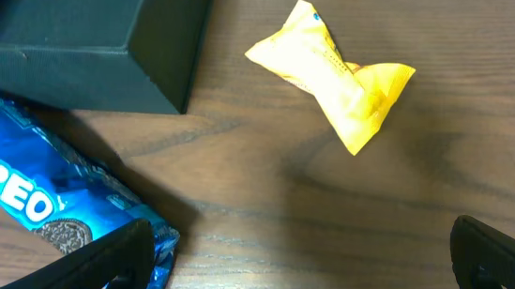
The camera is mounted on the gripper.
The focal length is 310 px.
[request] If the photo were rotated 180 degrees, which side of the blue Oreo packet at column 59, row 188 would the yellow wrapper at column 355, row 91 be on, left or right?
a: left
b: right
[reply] a: left
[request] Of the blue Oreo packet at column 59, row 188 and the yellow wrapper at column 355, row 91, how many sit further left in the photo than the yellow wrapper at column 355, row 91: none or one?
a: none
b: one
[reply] b: one
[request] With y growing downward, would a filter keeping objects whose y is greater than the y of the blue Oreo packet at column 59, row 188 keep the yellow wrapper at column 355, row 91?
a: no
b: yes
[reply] a: no
